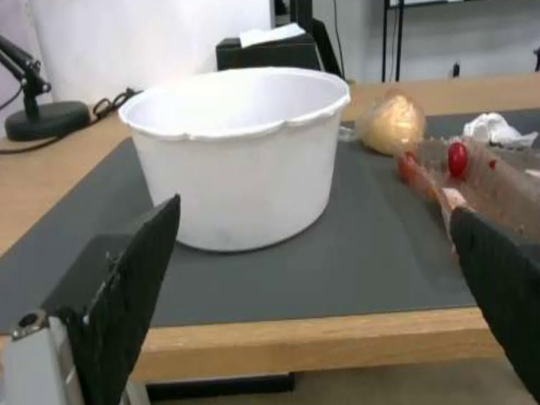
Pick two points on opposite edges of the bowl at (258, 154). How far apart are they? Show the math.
Physical size ≈ 18.0 cm
Edge pixels: (146, 181), (338, 135)
Size in pixels = √((338 - 146)² + (181 - 135)²) = 197 px
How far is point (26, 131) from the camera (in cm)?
61.8
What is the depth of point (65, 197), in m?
0.431
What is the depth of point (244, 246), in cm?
32.0
